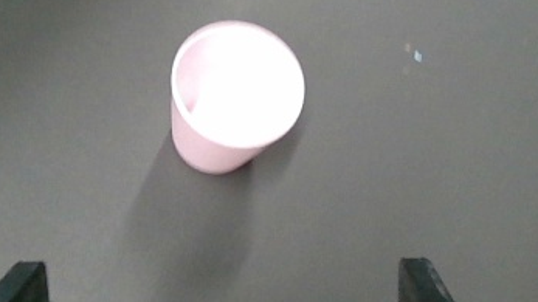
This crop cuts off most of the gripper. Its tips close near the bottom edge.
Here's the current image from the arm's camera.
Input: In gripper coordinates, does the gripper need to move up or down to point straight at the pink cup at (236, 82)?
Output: Up
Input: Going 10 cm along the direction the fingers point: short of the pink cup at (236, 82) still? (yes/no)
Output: Yes
